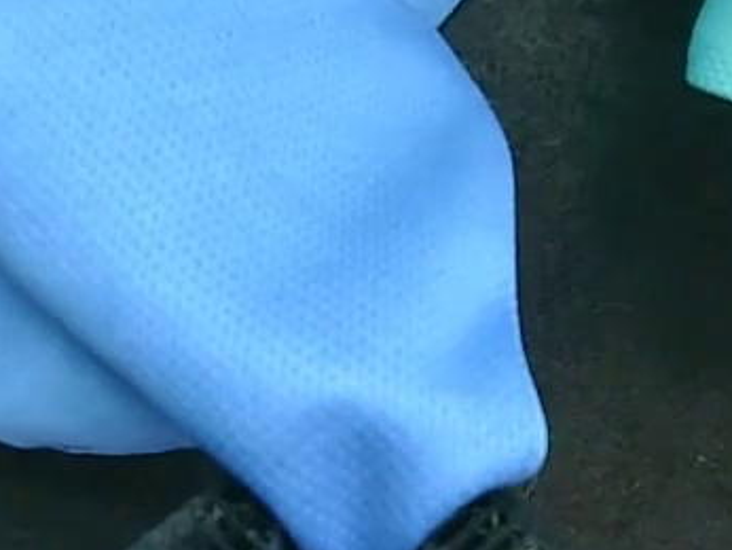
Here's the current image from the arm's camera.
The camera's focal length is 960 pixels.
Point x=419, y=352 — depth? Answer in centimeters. 11.4 centimetres
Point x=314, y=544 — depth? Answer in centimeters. 10.9 centimetres
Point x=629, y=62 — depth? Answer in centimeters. 17.5 centimetres
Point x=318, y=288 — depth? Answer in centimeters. 11.4 centimetres
